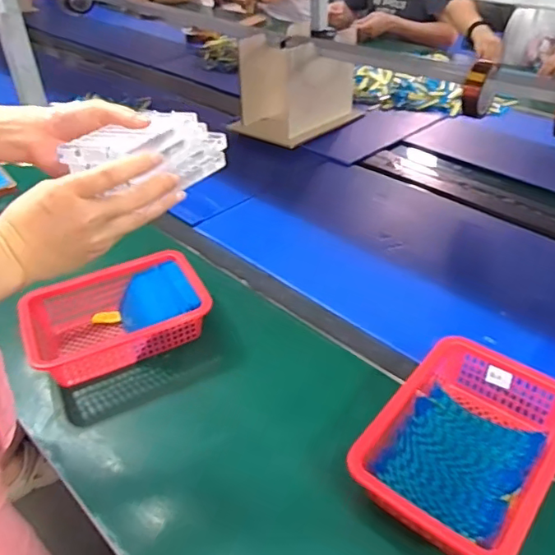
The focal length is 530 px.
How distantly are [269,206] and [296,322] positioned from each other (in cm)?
38.0

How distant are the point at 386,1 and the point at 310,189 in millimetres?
1309

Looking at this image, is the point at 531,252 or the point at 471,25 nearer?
the point at 531,252

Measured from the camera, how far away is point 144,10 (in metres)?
2.323

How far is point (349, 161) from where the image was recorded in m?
1.099

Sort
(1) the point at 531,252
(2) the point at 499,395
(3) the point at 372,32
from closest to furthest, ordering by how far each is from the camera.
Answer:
(2) the point at 499,395 < (1) the point at 531,252 < (3) the point at 372,32

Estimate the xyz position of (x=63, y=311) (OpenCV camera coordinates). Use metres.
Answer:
(-0.283, 0.044, 0.712)

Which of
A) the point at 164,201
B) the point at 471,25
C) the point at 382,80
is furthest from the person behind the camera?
the point at 471,25

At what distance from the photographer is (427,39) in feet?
6.449

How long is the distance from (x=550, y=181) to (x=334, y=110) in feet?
1.632

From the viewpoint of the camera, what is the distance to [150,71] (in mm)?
1758

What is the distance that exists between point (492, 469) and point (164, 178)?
394 millimetres

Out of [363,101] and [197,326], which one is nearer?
[197,326]

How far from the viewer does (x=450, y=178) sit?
105.9 cm

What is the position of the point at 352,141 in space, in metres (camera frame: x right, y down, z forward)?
(0.168, -0.305, 1.191)

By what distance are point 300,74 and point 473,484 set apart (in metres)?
0.871

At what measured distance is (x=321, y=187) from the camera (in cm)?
104.7

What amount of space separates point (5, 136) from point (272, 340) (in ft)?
1.223

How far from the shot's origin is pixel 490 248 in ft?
2.820

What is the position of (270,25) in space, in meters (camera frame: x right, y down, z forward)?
(-0.027, -1.038, 2.186)

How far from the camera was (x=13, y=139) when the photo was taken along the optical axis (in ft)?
1.573

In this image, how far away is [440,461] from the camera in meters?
0.504

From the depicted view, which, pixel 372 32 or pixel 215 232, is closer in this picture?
pixel 215 232
